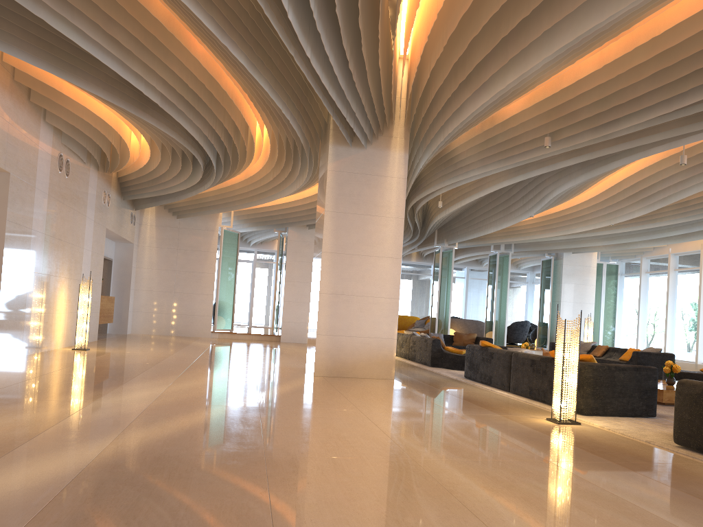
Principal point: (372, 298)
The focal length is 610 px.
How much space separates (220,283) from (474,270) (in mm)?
13249

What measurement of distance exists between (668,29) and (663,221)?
919 cm

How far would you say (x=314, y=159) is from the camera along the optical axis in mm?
12240

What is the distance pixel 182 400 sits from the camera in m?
6.01

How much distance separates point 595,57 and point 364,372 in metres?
5.27

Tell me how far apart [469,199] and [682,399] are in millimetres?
8343

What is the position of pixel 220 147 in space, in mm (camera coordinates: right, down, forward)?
(-2654, -2648, 10640)

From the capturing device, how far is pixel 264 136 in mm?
12737

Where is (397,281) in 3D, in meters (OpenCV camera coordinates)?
(0.38, -0.26, 9.43)

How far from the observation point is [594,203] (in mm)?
13846

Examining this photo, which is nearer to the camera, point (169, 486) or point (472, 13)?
point (169, 486)

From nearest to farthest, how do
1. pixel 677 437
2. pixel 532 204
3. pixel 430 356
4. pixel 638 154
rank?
pixel 677 437, pixel 638 154, pixel 430 356, pixel 532 204

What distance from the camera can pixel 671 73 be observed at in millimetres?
6535

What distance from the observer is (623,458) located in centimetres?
457

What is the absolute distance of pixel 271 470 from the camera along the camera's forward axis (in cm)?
359

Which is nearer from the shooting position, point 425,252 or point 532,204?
point 532,204

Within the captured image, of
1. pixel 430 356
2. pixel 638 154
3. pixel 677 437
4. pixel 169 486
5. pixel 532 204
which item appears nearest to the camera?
pixel 169 486

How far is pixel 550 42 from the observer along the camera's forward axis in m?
5.71

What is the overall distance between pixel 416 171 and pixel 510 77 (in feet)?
14.8

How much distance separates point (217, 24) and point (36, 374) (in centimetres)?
459

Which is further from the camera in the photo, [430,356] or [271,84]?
[430,356]

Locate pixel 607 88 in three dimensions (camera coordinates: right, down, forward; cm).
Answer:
(280, -249, 724)

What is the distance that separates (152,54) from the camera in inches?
278
